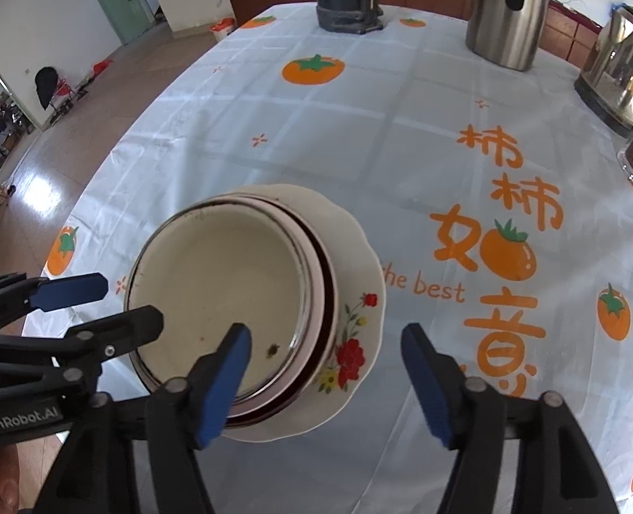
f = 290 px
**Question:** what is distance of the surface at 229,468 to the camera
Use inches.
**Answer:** 6.6

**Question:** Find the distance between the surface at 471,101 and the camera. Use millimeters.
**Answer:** 282

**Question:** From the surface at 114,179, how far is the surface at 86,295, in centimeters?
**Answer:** 26.9

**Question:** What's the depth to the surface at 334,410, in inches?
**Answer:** 5.6

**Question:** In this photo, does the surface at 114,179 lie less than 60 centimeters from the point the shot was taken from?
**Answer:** Yep.

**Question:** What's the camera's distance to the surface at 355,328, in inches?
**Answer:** 6.6

